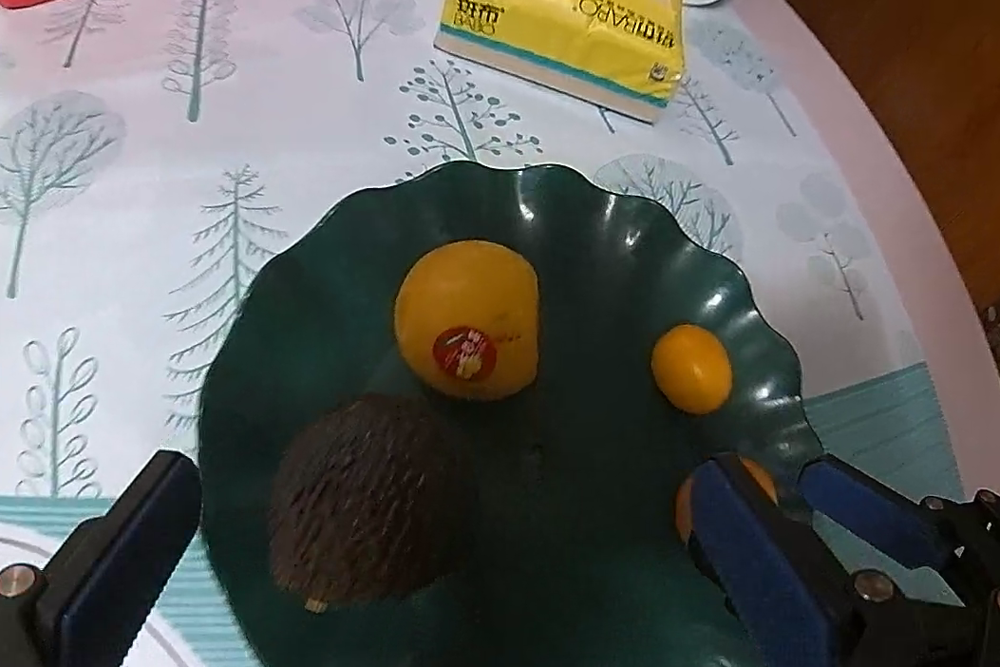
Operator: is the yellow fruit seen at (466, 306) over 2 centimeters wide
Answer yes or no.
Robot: Yes
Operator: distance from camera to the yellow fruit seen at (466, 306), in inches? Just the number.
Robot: 7.1
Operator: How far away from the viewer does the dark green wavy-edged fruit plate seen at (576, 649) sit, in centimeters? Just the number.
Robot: 17.4
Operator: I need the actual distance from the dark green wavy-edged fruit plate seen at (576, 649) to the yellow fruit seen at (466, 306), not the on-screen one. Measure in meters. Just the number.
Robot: 0.128
